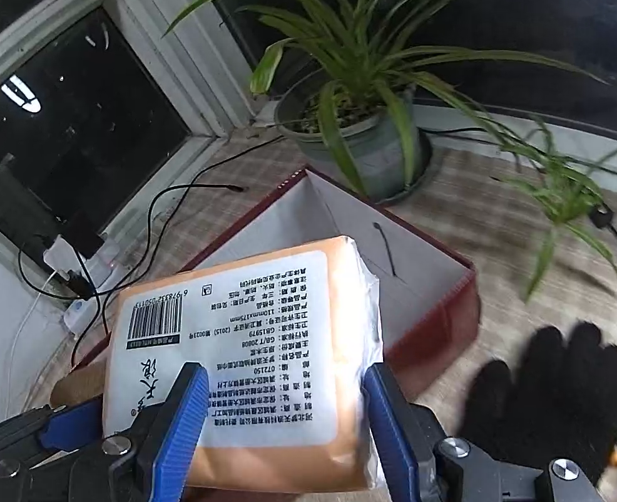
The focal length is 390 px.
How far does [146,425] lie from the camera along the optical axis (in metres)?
0.081

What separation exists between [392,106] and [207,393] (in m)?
0.272

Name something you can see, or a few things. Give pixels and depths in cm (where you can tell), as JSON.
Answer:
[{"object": "potted spider plant", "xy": [363, 88], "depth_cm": 32.8}, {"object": "dark window", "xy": [31, 88]}, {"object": "black glove", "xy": [558, 400], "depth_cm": 20.6}]

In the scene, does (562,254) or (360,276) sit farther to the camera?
(562,254)

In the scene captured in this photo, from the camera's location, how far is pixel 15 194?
43.8 centimetres

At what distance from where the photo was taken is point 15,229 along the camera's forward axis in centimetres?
44.7

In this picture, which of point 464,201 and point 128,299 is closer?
point 128,299

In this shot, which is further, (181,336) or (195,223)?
(195,223)

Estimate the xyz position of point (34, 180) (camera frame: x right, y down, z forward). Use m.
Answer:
(-0.401, -0.110, 0.458)

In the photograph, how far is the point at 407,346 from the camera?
205mm

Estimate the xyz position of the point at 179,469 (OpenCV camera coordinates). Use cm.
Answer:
(-2.9, 5.0, 7.5)

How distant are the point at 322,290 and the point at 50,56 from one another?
0.575 metres

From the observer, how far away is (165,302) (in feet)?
0.456

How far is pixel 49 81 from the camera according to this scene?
0.435m

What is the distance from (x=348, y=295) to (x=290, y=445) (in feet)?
0.155

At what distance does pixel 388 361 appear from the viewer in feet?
0.666

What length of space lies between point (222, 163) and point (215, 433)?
0.533 metres

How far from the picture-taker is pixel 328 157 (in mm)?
353
